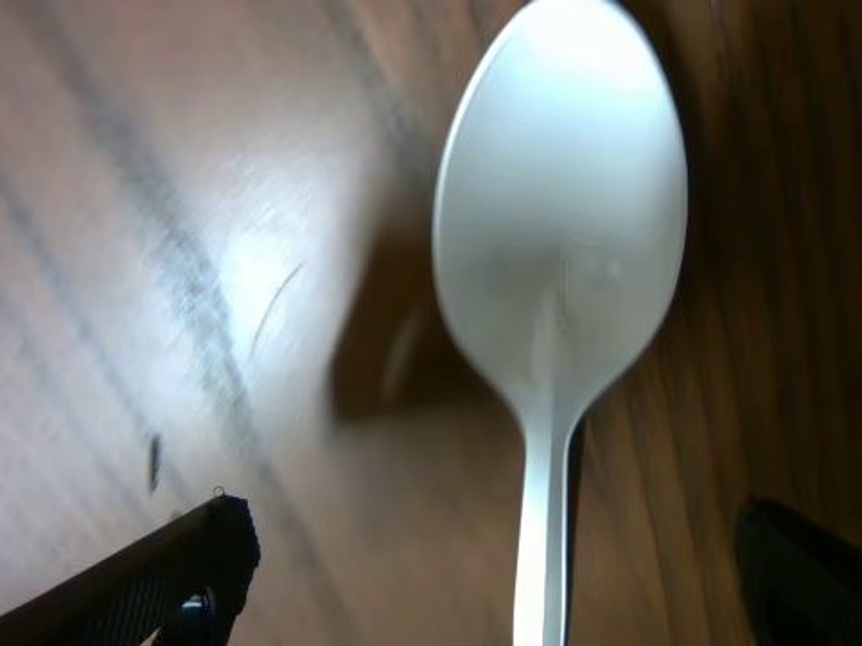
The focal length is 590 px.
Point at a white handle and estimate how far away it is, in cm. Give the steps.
Pixel: (541, 573)
Opposite edges: (519, 536), (567, 538)
Size in the image = sqrt((567 - 519)**2 + (538 - 536)**2) = 48 px
Real size ~ 1.0 cm
Depth = focal length * real size / size in the image = 590 * 1.0 / 48 = 12.3 cm
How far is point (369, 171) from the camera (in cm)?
9.5
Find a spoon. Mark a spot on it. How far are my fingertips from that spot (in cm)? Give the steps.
Where the fingertips would meet: pixel (482, 530), depth ~ 9.5 cm
Spoon: pixel (561, 191), depth ~ 8.8 cm
Forward = object depth - fingertip depth = 8.8 - 9.5 = -0.7 cm
Right of the fingertips ~ 1.2 cm
Down from the fingertips ~ -5.4 cm
Total distance = sqrt(forward**2 + right**2 + down**2) = sqrt((-0.7)**2 + 1.2**2 + (-5.4)**2) = 5.6 cm
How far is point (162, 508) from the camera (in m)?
0.124
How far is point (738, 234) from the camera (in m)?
0.097
